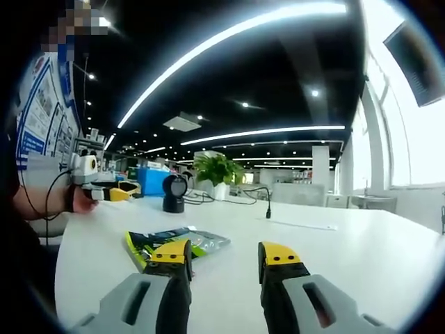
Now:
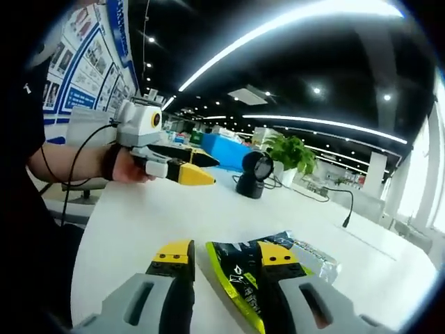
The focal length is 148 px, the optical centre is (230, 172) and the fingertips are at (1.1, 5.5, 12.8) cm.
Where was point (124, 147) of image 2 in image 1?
[78, 185]
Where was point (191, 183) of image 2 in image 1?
[118, 199]
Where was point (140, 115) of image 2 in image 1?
[83, 162]
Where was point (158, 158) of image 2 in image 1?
[97, 188]
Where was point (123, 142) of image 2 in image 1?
[76, 182]
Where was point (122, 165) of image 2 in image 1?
[78, 198]
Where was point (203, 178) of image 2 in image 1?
[124, 195]
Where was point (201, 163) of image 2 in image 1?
[126, 188]
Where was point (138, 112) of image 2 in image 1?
[82, 160]
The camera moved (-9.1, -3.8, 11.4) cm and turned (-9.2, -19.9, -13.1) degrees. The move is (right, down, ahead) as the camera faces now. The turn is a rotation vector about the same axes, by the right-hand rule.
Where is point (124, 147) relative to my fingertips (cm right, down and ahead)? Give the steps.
In image 1: (78, 185)
Lens distortion: too large to triangulate
Estimated depth ~ 19.6 cm
Right of the camera ~ -17.6 cm
Down from the camera ~ -4.0 cm
Offset = (right, down, depth) - fingertips = (-17.6, -4.0, 19.6) - (1.1, 5.5, 12.8) = (-18.7, -9.5, 6.8) cm
Is that point where the fingertips would close? no
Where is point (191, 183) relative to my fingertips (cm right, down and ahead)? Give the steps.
In image 1: (118, 199)
Lens distortion: too large to triangulate
Estimated depth ~ 18.8 cm
Right of the camera ~ -5.1 cm
Down from the camera ~ 1.5 cm
Offset = (right, down, depth) - fingertips = (-5.1, 1.5, 18.8) - (1.1, 5.5, 12.8) = (-6.2, -4.0, 6.0) cm
Is that point where the fingertips would close? no
